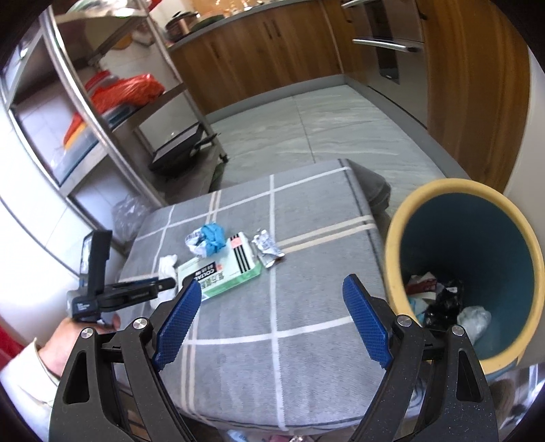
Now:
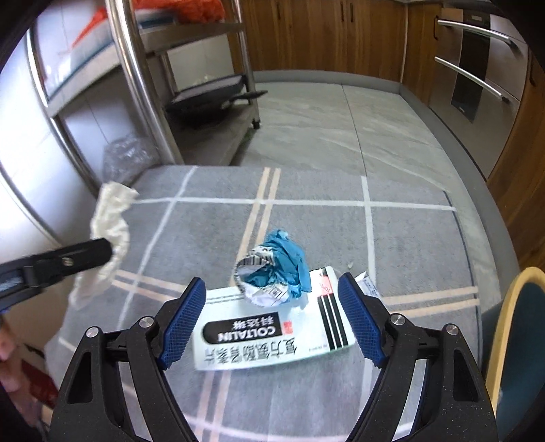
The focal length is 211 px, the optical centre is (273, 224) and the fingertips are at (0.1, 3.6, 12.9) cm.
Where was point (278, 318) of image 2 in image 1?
[215, 264]
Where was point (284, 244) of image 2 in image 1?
[209, 226]
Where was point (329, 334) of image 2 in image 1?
[240, 265]
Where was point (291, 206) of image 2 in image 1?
[227, 209]
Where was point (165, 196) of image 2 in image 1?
[160, 227]
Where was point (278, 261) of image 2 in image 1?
[204, 233]
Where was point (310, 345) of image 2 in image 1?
[230, 273]
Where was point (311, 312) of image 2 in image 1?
[230, 257]
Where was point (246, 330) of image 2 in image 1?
[201, 274]
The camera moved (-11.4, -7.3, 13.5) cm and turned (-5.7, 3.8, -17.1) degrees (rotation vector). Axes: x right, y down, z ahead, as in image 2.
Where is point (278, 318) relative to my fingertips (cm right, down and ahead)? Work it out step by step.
Match in image 1: (215, 264)
Lens distortion: small
With the camera's turn undone = (215, 264) rotated by (5.7, -3.8, 17.1) degrees = (194, 222)
Parallax in y = 222 - 318 = -96 px
Pixels from centre = 222 - 224 = -2 px
Depth = (focal length · move down - pixels from centre · move ahead) / parallax = (211 · (-7.3) - (-2) · 13.5) / (-96) = (-1540.3 - (-27)) / (-96) = -1513.3 / (-96) = 15.8 cm
Right of the camera ≈ 0.5 cm
Down from the camera ≈ 7.6 cm
Offset = (right, down, depth) - fingertips = (0.5, 7.6, 15.8) - (0.1, 3.6, 12.9) = (0.4, 4.0, 2.9) cm
Between the fingers? no
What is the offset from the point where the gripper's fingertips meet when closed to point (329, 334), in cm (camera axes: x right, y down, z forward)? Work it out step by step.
Match in image 1: (240, 265)
Lens distortion: too large to triangulate
Estimated depth ≈ 13.8 cm
Right of the camera ≈ 4.2 cm
Down from the camera ≈ 8.2 cm
Offset = (right, down, depth) - fingertips = (4.2, 8.2, 13.8) - (0.1, 3.6, 12.9) = (4.1, 4.6, 0.9) cm
Between the fingers? no
